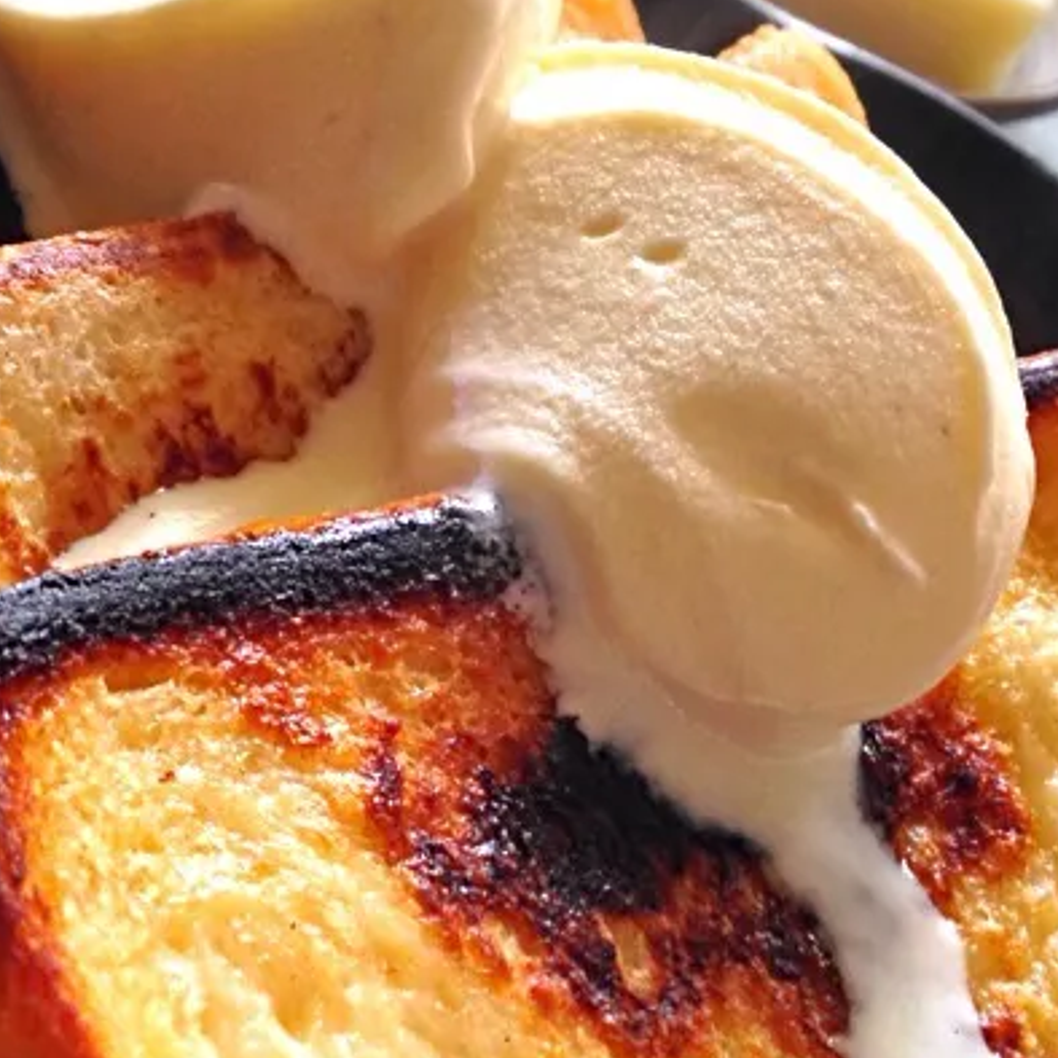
Edge to edge, how wide is the vanilla ice cream scoop @ x=729, y=382?
a) 4.5 inches
b) 2.1 inches
b
Guess how far the thick cut bread @ x=522, y=1005 is from the lens.
a) 21.6 inches
b) 10.2 inches
c) 4.8 inches
b
For the log: distance between the vanilla ice cream scoop @ x=729, y=382 and the thick cut bread @ x=522, y=1005?
a) 1.3 inches
b) 1.9 inches
b
